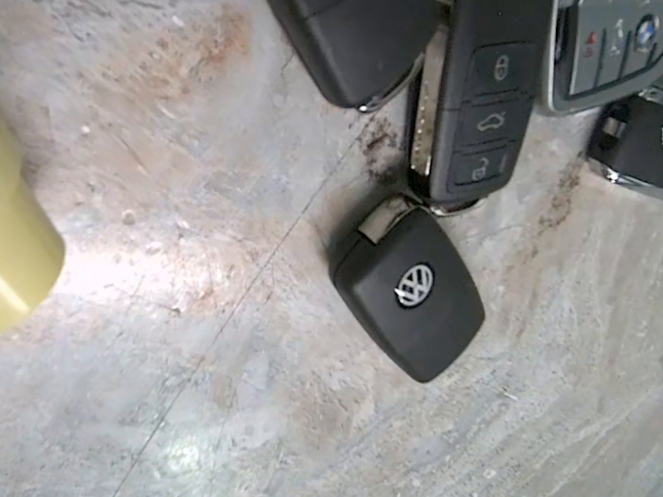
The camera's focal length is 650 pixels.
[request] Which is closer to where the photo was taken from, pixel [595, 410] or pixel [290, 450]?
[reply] The nearer one is pixel [290, 450].
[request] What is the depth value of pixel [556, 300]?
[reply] About 26.3 cm from the camera.
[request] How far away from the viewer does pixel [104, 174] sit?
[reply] Estimated at 13.6 cm.
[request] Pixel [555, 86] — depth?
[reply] 18.5 cm, roughly.
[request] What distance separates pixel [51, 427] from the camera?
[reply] Pixel [51, 427] sits about 15.9 cm away.
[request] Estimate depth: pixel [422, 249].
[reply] That's 18.1 cm.
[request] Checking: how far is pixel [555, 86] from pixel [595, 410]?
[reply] Somewhere around 19.4 cm.
